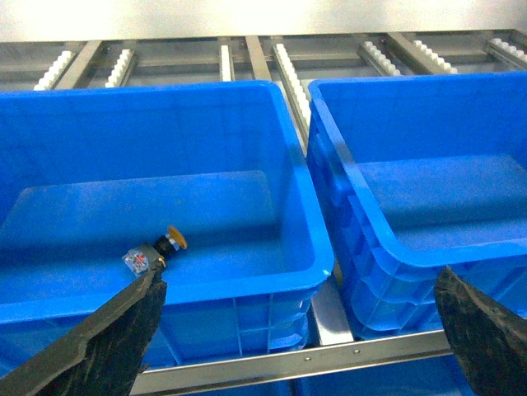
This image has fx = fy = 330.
### Does the yellow button at (166,242) lie left or right of the jaws? Reply in plain English.
To reach the yellow button at (166,242), the hand has to go left.

### How far is the yellow button at (166,242) in front of your fingers, counting only the gripper's forward direction, in millimeters? Roughly is fine. Reply in plain English.
Along the tool axis, the yellow button at (166,242) sits beyond the tool tip by 274 mm.

